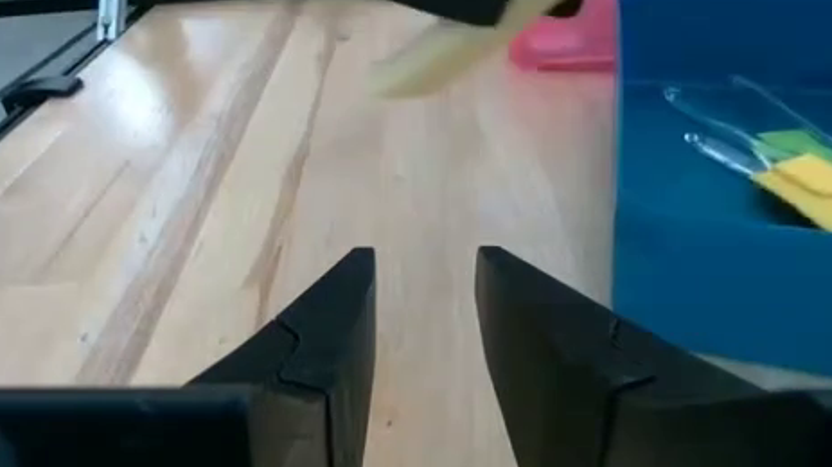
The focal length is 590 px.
Input: From the tips of the fingers, how far is it to the blue tray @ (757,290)? Reply in plain English.
Output: The gap from the gripper tips to the blue tray is around 15 cm.
